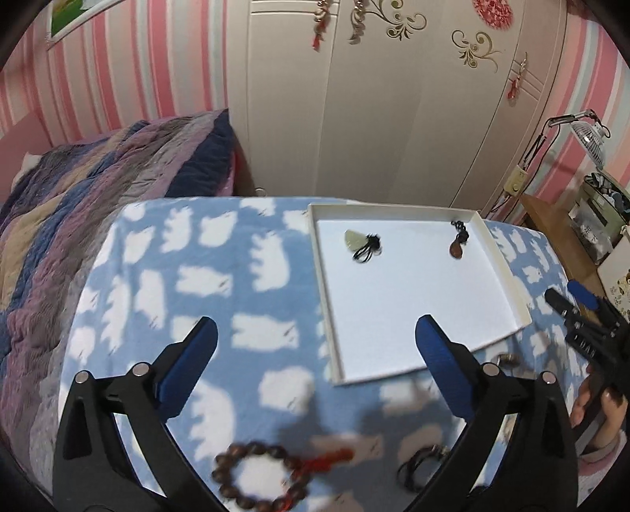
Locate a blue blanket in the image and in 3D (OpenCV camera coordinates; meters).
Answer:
(165, 276), at (-0.202, 0.034, 0.282)

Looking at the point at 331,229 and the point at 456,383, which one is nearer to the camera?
the point at 456,383

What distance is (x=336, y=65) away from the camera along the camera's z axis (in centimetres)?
71.6

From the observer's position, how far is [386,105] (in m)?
0.845

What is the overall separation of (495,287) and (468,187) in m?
1.069

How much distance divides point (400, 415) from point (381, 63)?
1034mm

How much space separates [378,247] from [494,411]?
0.308 meters

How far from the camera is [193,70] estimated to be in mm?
1076

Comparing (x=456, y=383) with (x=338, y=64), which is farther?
(x=338, y=64)

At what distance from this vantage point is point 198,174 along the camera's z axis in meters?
0.751

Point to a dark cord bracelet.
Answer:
(421, 467)

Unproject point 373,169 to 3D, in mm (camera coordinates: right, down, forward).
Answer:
(281, -394, 1104)

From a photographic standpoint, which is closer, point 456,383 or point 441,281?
point 456,383

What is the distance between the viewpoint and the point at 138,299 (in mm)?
255

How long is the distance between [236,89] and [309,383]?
39.35 inches

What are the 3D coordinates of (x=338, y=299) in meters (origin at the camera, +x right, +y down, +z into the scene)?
(0.029, 0.059, 0.294)

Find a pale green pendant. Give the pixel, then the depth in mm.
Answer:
(353,238), 345 mm

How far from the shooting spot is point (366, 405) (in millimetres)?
220

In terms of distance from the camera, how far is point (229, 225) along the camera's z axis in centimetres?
34.7

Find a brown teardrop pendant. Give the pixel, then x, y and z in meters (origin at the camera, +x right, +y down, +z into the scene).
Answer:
(456, 249), at (0.236, -0.004, 0.357)

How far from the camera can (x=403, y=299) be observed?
0.999 ft
